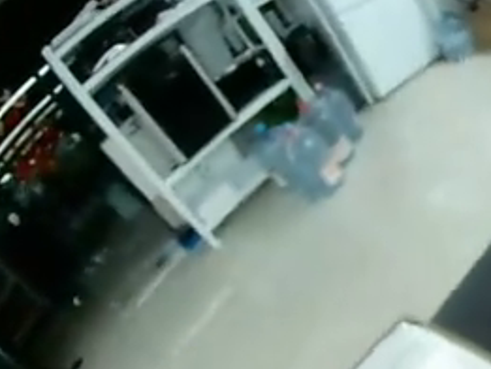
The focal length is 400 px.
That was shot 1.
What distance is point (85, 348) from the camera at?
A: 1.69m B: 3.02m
B

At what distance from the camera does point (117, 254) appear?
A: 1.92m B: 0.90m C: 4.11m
C

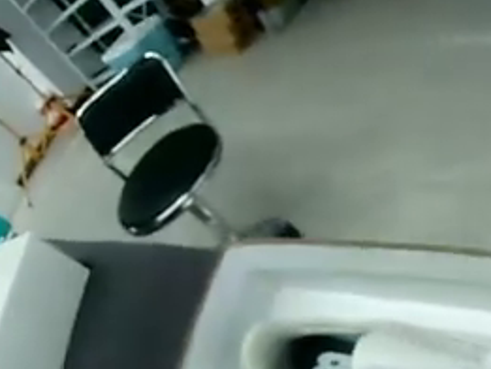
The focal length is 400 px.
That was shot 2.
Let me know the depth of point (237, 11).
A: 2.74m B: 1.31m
A

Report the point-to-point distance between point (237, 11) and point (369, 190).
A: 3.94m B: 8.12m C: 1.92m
C

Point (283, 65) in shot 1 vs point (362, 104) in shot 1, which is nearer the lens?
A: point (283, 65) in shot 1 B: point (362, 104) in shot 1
A

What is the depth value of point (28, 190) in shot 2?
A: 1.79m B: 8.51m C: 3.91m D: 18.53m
C

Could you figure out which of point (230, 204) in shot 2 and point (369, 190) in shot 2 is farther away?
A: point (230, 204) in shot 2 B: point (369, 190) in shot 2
A

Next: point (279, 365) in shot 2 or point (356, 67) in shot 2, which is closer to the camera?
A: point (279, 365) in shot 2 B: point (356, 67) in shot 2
A

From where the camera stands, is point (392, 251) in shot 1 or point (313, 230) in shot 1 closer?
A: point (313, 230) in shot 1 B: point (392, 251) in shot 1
B

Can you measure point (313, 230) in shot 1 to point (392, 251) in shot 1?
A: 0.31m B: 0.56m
B

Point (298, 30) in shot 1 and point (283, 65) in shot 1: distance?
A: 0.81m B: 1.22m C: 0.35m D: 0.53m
C

